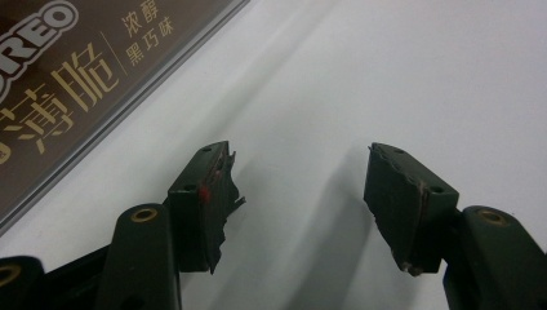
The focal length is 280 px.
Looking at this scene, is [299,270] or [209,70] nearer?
[299,270]

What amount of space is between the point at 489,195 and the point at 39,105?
0.555 feet

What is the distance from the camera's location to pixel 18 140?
3.38 inches

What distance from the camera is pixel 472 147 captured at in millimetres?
126

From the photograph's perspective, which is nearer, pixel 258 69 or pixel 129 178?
pixel 129 178

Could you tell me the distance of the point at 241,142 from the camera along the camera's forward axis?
4.76 inches

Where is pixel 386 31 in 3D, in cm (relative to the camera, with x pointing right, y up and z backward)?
(6.2, 6.8, -15.4)

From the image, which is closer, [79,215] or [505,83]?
[79,215]

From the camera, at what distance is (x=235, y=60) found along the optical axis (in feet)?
0.459

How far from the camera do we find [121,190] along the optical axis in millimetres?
109

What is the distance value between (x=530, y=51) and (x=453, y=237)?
0.152 m

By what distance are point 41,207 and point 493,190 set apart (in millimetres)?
181

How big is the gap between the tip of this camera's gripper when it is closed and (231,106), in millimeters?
44

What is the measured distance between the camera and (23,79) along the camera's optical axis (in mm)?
79

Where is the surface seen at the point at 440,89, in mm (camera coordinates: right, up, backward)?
(83, 33, -139)

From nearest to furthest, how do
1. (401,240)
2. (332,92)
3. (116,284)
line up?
(116,284) < (401,240) < (332,92)

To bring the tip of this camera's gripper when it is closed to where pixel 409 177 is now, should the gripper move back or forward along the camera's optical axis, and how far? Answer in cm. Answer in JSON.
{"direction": "back", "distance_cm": 4.2}

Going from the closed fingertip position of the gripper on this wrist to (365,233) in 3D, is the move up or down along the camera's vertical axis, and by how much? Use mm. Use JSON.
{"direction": "down", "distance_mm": 22}

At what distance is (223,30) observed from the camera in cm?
14.8

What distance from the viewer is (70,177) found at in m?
0.110

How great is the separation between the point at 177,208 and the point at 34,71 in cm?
6.0

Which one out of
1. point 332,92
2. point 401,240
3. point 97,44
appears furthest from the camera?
point 332,92

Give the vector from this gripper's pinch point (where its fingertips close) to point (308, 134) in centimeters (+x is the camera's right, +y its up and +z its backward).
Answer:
(0.6, 1.6, -1.1)

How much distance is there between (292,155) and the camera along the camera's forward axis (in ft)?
0.392

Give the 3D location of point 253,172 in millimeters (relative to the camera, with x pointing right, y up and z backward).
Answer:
(-8, -7, -115)

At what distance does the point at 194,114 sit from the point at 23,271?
0.277ft

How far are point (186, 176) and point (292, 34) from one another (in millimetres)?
108
